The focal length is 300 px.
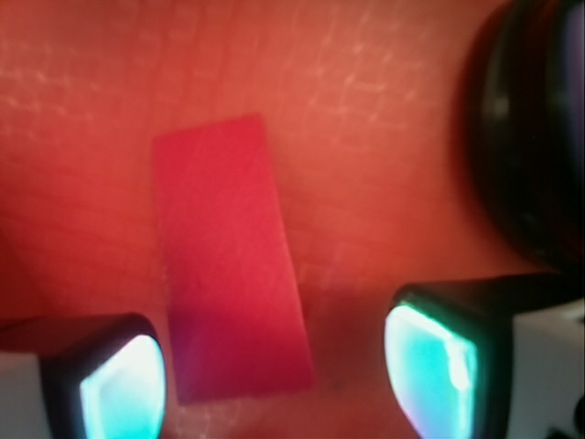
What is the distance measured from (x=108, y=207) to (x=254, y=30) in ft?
0.25

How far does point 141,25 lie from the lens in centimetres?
9.4

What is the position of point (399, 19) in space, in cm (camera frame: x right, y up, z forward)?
(4.2, 7.1, 9.9)

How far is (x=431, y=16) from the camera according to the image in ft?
0.33

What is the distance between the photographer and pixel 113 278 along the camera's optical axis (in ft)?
0.32

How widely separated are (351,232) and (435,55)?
0.07 metres

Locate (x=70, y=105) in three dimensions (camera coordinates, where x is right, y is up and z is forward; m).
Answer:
(-0.068, 0.039, 0.095)

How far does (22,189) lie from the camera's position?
95mm

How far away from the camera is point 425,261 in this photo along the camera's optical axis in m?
0.10

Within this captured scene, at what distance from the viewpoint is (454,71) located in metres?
0.10

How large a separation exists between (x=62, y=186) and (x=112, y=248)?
26 mm

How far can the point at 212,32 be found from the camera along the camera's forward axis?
95mm

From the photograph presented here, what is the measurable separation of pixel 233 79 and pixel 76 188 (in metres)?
0.06

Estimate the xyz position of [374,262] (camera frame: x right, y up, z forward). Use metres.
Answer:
(0.033, -0.013, 0.102)

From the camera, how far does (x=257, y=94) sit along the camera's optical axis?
9.8cm

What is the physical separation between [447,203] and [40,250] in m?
0.14

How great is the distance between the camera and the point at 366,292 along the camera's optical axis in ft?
0.34
